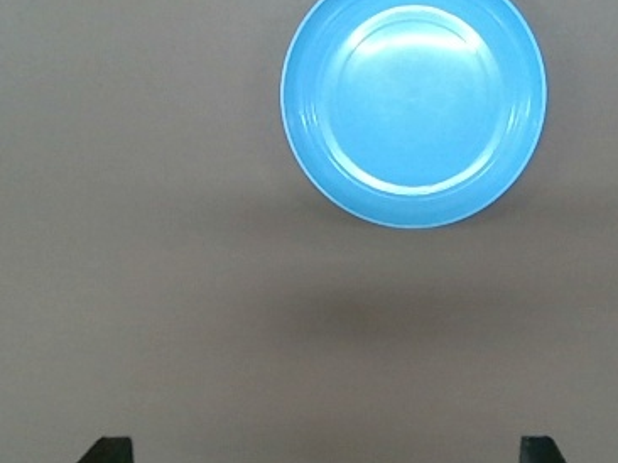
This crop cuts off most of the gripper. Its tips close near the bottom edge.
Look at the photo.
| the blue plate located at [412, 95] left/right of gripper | Right |
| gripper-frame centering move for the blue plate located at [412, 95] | Right 0.04m / up 0.11m |
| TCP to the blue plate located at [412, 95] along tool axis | 0.35m |
